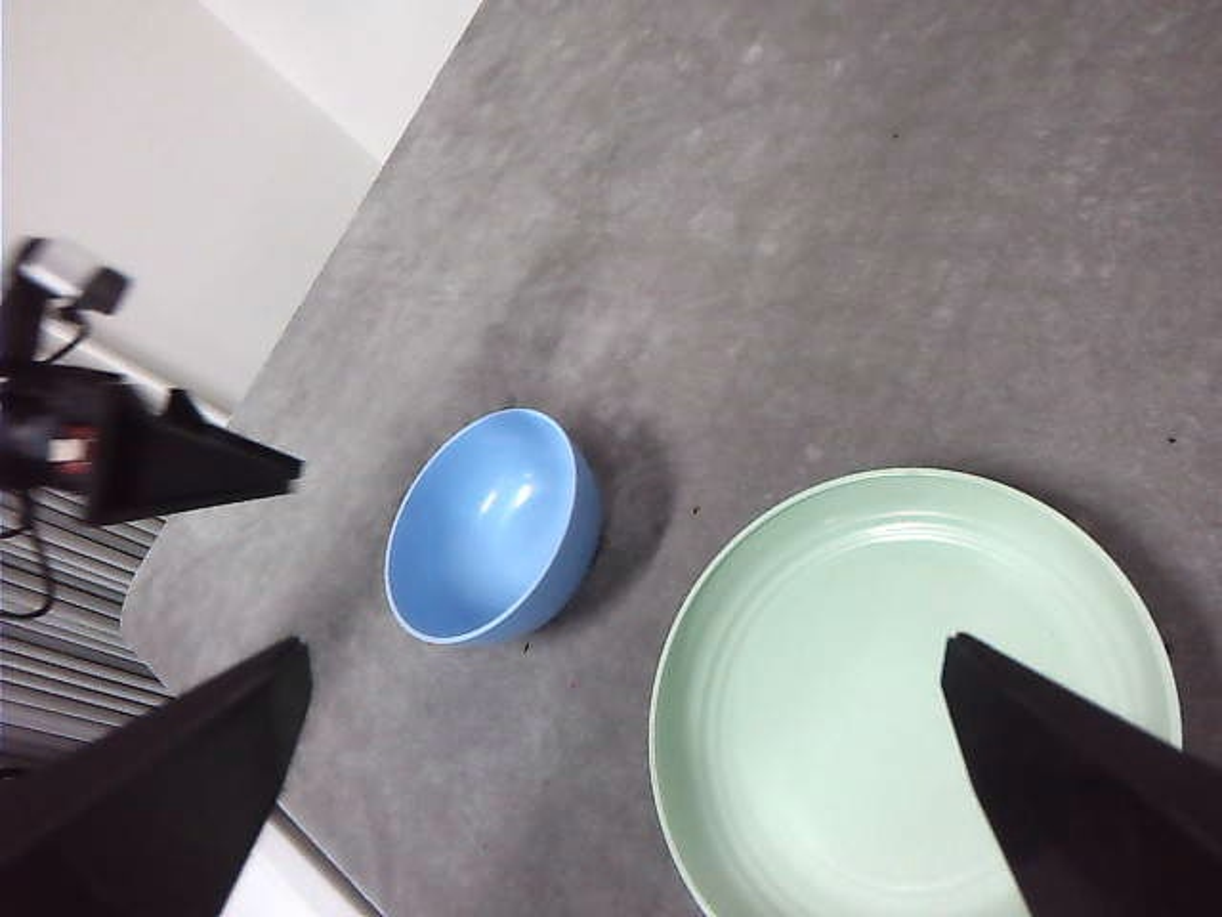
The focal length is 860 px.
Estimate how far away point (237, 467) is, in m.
0.43
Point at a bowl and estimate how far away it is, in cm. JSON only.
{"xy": [489, 528], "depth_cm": 51.4}
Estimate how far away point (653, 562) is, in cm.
44.5
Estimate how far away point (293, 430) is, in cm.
73.0
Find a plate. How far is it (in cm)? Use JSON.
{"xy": [913, 698], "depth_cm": 33.9}
